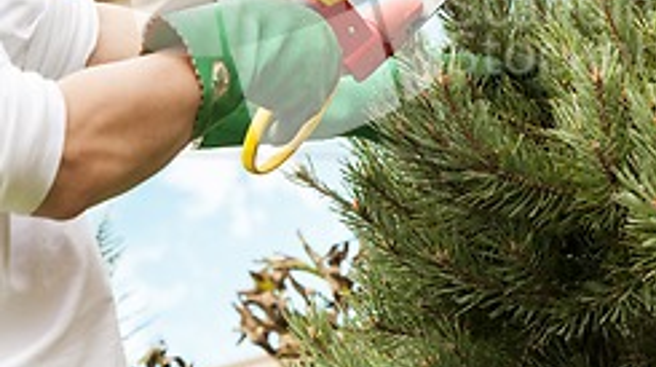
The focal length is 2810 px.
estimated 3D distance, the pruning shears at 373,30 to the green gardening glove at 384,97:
6 cm.
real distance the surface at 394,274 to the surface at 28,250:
25 cm.
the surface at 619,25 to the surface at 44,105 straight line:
39 cm.
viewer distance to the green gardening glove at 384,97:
187 cm.
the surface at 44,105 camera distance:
175 cm.
